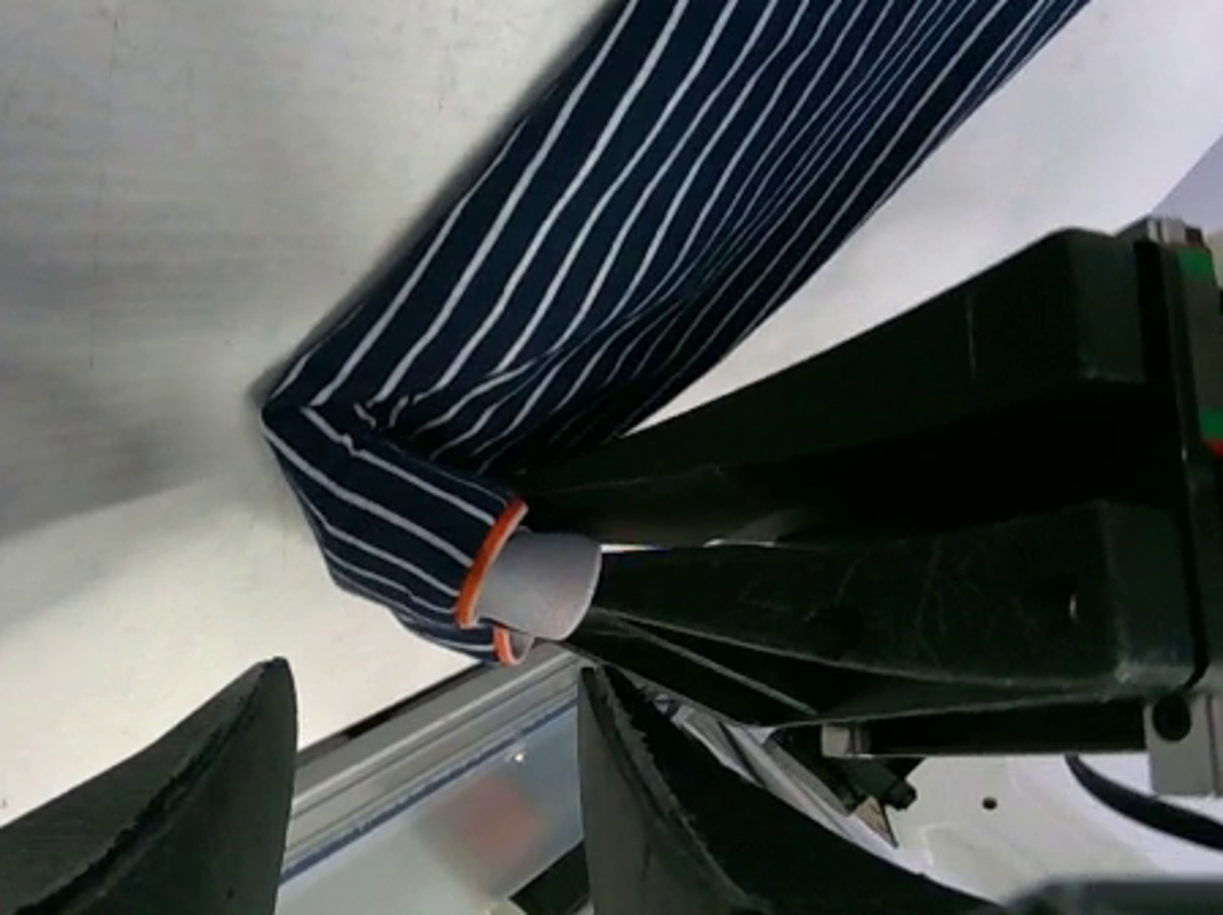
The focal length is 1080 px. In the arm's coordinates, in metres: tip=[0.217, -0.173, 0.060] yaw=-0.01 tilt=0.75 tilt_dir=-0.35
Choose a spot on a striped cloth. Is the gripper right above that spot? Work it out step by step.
Striped cloth: at (799, 44)
Where the gripper would land: (238, 453)
Gap right in the image ≈ 0.106 m
Gap up in the image ≈ 0.026 m
Image right, in the arm's axes = (cos(yaw), sin(yaw)) = (cos(-0.01), sin(-0.01)) = (1.000, -0.010)
Image up, in the arm's axes = (-sin(yaw), cos(yaw)) = (0.010, 1.000)
Move = gap right × image right + gap up × image up = 0.106 × (1.000, -0.010) + 0.026 × (0.010, 1.000) = (0.106, 0.025) m
New position = tip + move = (0.217, -0.173) + (0.106, 0.025) = (0.323, -0.148) m
Distance to move = √(0.106² + 0.025²) = 0.109 m
Lined up (within 0.02 m)? 0.109 ≥ 0.02, so no
